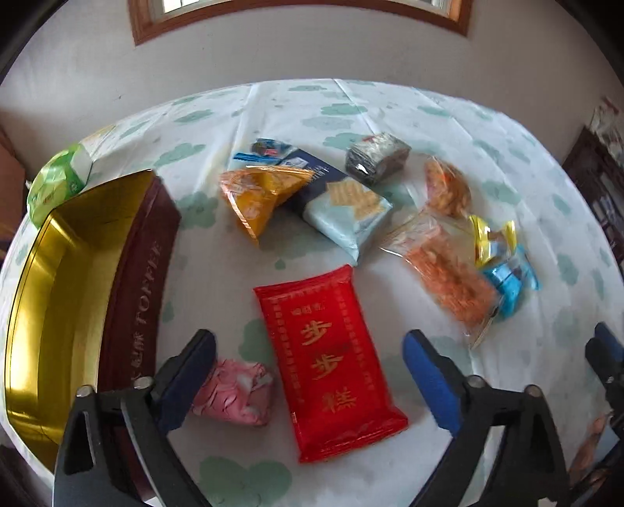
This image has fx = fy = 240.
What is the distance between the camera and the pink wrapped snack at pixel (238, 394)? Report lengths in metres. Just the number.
0.099
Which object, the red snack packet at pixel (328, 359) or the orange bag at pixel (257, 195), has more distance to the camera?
orange bag
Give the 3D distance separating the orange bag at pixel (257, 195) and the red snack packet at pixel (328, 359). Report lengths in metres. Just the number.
0.111
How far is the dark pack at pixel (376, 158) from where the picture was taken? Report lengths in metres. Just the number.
0.185
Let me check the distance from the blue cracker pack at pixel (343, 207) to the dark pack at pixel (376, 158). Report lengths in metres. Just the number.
0.061
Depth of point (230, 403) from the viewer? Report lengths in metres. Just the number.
0.096
